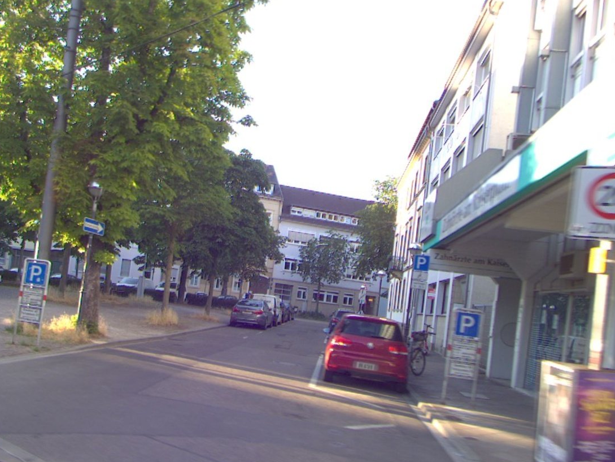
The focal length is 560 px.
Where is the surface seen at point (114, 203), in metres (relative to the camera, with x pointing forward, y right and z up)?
(13.05, -4.61, 0.63)

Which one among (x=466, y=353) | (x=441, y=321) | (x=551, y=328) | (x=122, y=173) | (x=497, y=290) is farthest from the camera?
(x=441, y=321)

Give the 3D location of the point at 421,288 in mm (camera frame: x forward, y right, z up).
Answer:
(15421, 3047, -1514)

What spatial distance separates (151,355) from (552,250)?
10093mm

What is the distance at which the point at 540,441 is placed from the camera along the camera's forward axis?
7.90m

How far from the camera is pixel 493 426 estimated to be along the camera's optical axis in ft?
28.4

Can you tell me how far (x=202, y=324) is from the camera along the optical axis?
2528 centimetres

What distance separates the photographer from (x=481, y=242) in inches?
580

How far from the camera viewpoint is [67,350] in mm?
11104

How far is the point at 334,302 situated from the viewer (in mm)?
71263

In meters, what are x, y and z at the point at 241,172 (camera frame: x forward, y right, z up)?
(28.36, -3.37, 2.83)

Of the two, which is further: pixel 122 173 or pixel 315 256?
pixel 315 256

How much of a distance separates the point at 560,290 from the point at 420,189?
87.0 feet

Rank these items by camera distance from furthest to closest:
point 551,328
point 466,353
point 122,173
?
point 551,328 > point 122,173 > point 466,353

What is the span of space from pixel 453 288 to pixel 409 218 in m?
19.4

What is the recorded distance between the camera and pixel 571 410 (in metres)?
4.46

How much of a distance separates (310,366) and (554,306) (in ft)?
20.4

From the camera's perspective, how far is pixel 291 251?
6969cm

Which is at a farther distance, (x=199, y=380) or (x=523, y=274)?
(x=523, y=274)

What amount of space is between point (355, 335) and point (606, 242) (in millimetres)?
6897

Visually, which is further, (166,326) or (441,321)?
(441,321)

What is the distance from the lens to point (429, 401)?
34.1ft

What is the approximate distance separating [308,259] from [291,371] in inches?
2058
